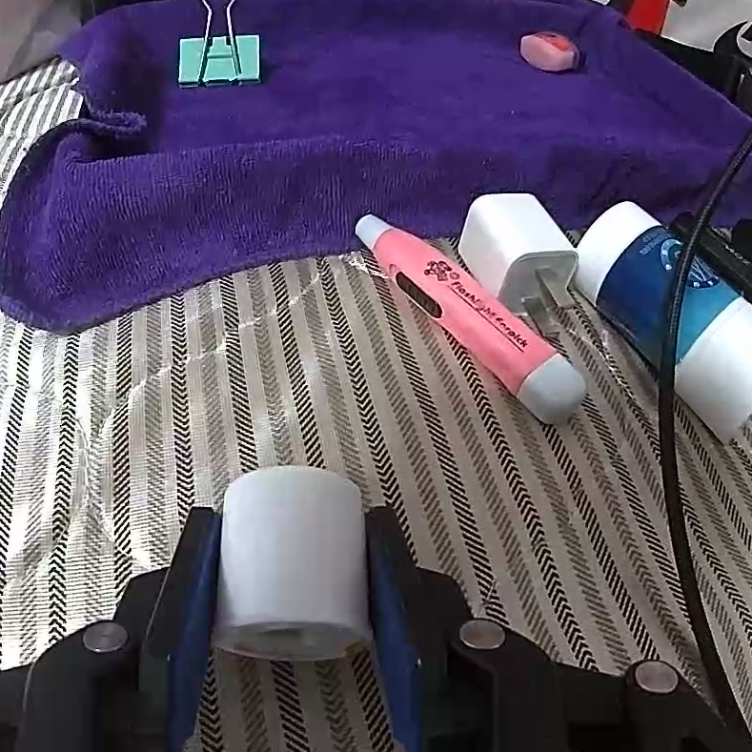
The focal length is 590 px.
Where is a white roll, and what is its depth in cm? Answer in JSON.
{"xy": [292, 590], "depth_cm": 9.1}
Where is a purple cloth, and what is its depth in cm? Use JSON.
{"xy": [393, 104], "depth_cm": 25.3}
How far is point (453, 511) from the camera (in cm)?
13.0
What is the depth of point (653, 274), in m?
0.14
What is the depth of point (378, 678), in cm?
10.5
